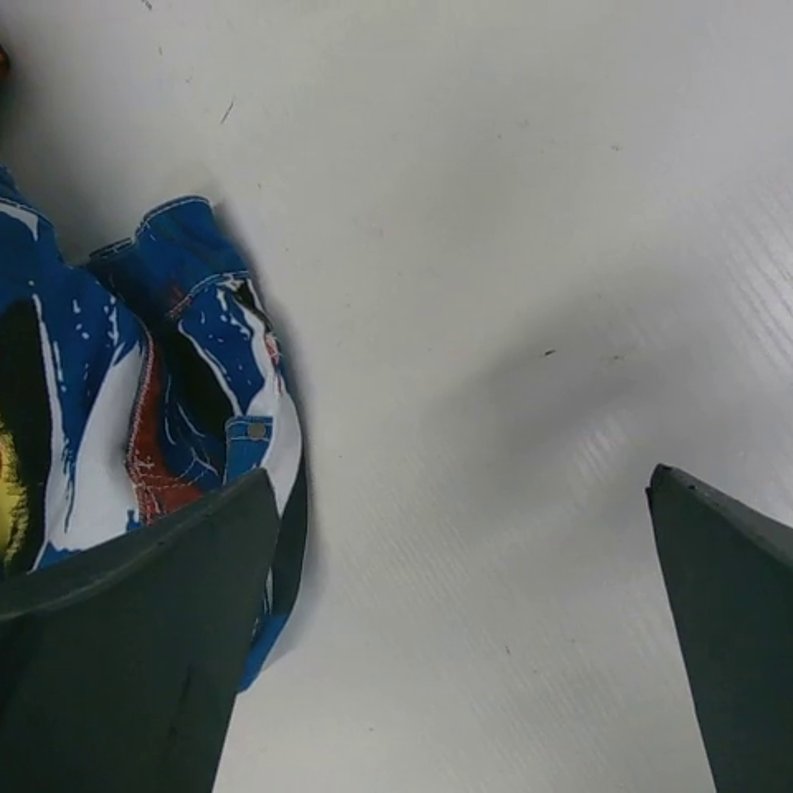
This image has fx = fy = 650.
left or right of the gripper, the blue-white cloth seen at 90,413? left
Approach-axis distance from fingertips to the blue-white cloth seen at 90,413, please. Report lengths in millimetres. approx. 55 millimetres
